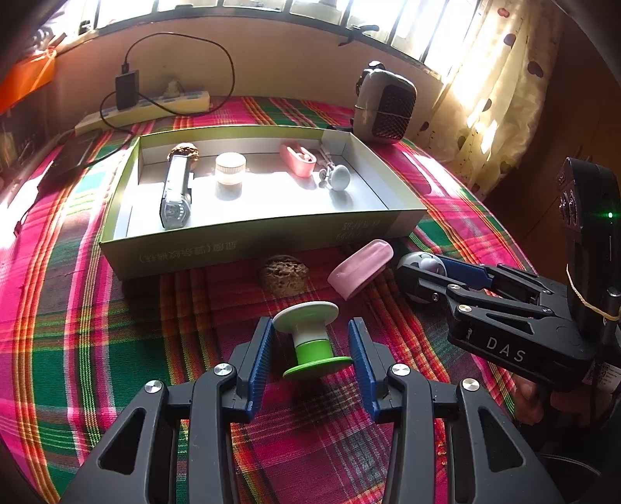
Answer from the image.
**whether the pink case seen at (298, 159) is farther from the viewer than the spot at pixel (281, 380)**
Yes.

**Find the depth of the small jar seen at (230, 168).**
That's 0.183 m.

**If I'm looking through this camera, how far away is the walnut seen at (283, 273)?**
About 0.127 m from the camera.

**Is the flashlight seen at (177, 190) more than 0.09 m from where the picture was taken?**
Yes.

**Between the pink lid seen at (361, 268) and the green-and-white spool seen at (311, 339), what's closest to the camera?**
The nearer one is the green-and-white spool.

**How far away does the open cardboard box seen at (241, 248) sit from the point where this was shot?**
Estimated at 0.139 m.

